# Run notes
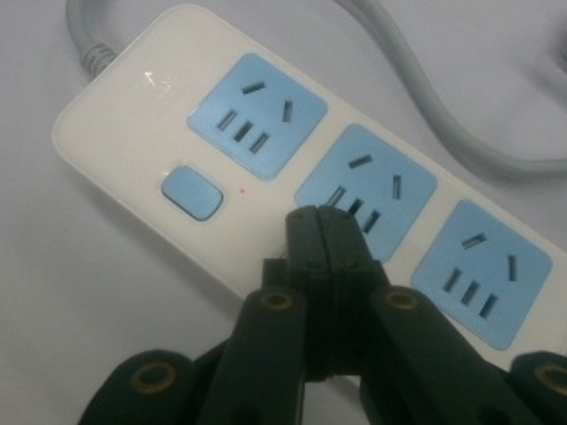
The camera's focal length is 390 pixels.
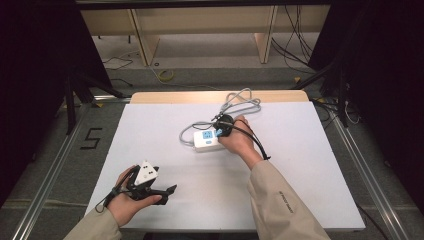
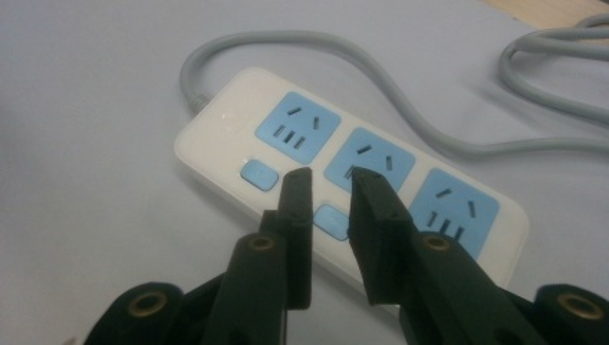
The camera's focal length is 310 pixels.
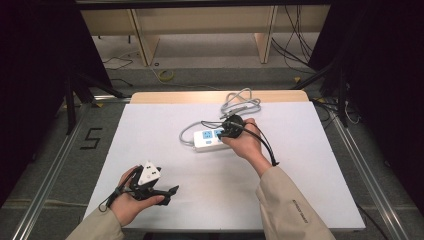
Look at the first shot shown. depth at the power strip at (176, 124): 12.2 centimetres
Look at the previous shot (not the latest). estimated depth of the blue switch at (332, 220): 14.1 centimetres
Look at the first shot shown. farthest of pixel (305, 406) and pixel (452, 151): pixel (452, 151)
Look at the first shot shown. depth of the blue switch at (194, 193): 11.7 centimetres
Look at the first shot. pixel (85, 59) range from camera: 13.9 centimetres
